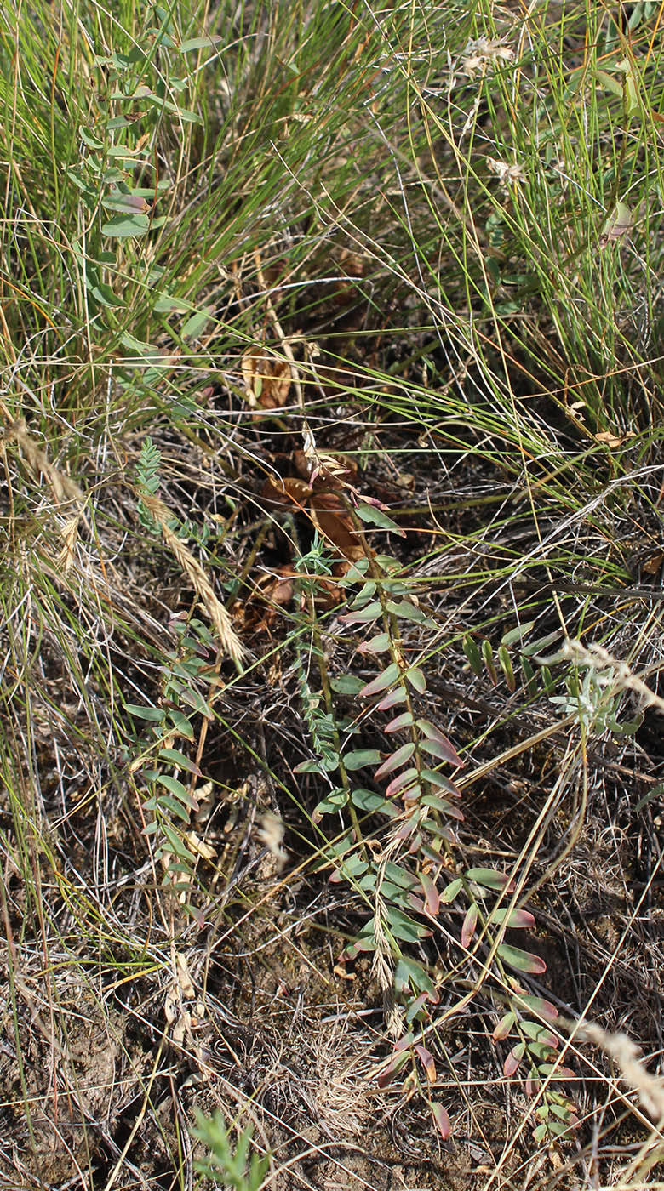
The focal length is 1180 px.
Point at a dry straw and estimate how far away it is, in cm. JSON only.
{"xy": [196, 578], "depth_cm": 41.9}
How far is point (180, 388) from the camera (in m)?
0.535
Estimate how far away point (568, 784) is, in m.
0.499
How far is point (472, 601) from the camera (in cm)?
53.2
